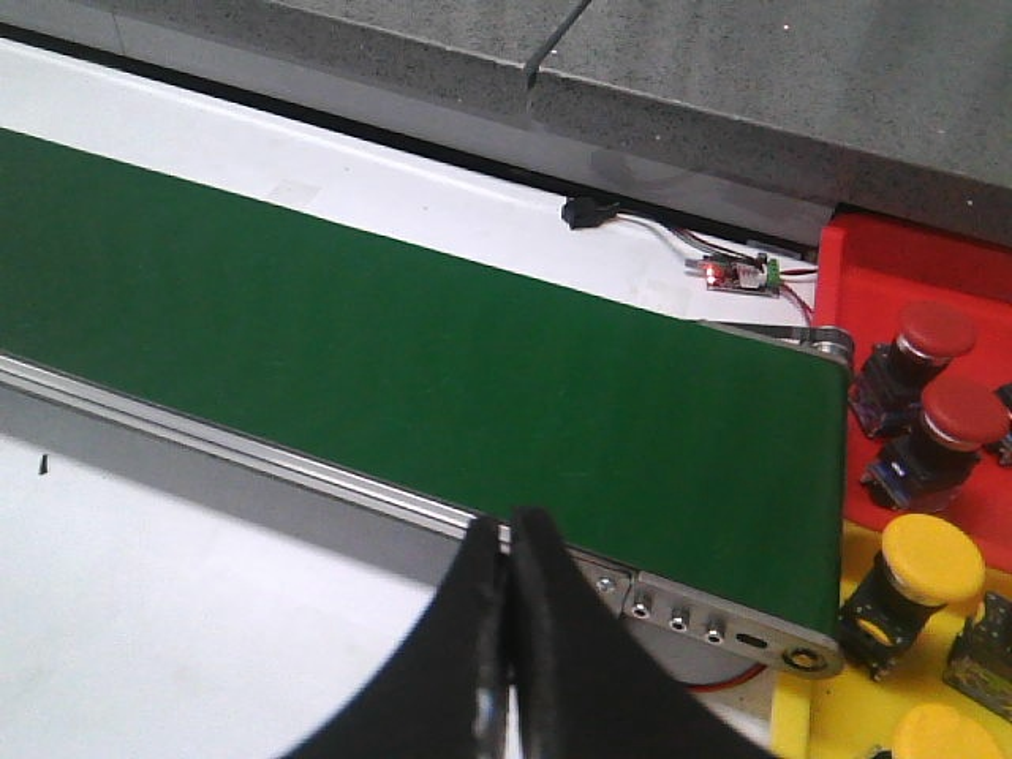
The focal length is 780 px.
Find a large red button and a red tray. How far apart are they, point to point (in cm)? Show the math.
Large red button: pixel (936, 331), depth ≈ 39.3 cm
Red tray: pixel (879, 264), depth ≈ 53.1 cm
Difference across the image ≈ 6.3 cm
Depth difference = 53.1 - 39.3 = 13.8 cm
Straight-line distance = √(difference across the image² + depth difference²) = √(6.3² + 13.8²) = 15.2 cm
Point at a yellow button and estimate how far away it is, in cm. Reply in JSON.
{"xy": [936, 562], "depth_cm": 30.3}
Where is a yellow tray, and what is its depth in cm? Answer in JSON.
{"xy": [838, 718], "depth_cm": 33.5}
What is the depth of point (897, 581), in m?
0.305
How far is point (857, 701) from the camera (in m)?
0.341
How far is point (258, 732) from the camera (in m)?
0.316
